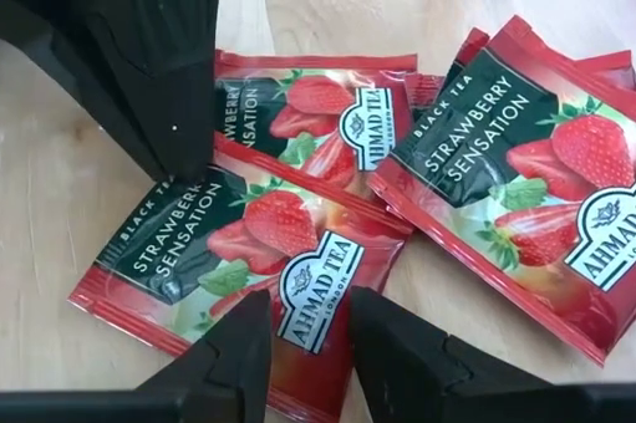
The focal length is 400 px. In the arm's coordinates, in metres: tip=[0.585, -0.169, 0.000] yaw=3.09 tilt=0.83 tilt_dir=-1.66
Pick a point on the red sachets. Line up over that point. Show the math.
Red sachets: at (239, 249)
Going straight down, the gripper lands at: (303, 307)
Offset right in the image ≈ -0.019 m
Offset up in the image ≈ 0.017 m
Image right, in the arm's axes = (cos(yaw), sin(yaw)) = (cos(3.09), sin(3.09)) = (-0.999, 0.052)
Image up, in the arm's axes = (-sin(yaw), cos(yaw)) = (-0.052, -0.999)
Move = offset right * image right + offset up * image up = -0.019 * (-0.999, 0.052) + 0.017 * (-0.052, -0.999) = (0.018, -0.018) m
New position = tip + move = (0.585, -0.169) + (0.018, -0.018) = (0.603, -0.187) m
Length of the move = sqrt(0.018^2 + (-0.018)^2) = 0.025 m
Lined up to begin with (within 0.02 m)? 0.025 >= 0.02, so no
